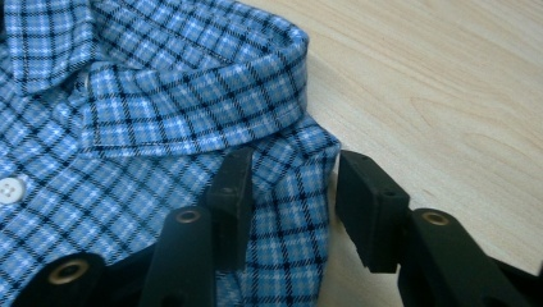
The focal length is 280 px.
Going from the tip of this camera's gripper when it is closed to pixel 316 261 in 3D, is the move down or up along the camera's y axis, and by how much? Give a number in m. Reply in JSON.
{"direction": "down", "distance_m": 0.026}

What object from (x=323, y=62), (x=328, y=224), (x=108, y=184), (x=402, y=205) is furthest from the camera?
(x=323, y=62)

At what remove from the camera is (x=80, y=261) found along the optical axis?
0.187 ft

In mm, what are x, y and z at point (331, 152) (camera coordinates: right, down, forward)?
(21, 0, 96)

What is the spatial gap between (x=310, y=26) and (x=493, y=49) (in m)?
0.09

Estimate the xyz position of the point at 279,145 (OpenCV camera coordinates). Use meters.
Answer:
(0.004, -0.003, 0.107)

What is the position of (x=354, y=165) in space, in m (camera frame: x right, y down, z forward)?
(0.025, 0.003, 0.083)

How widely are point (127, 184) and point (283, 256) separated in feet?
0.22

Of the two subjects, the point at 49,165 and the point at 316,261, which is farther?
the point at 49,165

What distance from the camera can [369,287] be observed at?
4.05 inches

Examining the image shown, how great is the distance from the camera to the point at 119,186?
0.11m

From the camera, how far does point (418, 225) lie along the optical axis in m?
0.06

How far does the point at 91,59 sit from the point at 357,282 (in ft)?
0.43

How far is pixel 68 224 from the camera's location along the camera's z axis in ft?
0.35

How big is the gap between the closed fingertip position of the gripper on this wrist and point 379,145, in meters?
0.04

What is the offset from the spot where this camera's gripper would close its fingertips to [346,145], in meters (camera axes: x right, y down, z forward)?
(0.024, -0.012, 0.007)

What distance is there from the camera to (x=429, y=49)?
133mm

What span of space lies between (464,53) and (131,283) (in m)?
0.16

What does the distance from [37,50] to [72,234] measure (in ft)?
0.26

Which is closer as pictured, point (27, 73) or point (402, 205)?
point (402, 205)

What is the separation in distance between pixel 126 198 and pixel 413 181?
4.56 inches

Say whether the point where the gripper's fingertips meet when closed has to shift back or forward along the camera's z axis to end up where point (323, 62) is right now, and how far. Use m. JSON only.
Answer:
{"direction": "forward", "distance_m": 0.019}

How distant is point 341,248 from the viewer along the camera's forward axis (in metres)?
0.11

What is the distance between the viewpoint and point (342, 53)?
13.3 centimetres

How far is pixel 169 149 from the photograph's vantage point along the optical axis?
0.10m

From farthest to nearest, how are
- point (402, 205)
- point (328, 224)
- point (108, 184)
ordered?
1. point (108, 184)
2. point (328, 224)
3. point (402, 205)

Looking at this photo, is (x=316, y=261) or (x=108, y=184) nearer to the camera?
(x=316, y=261)
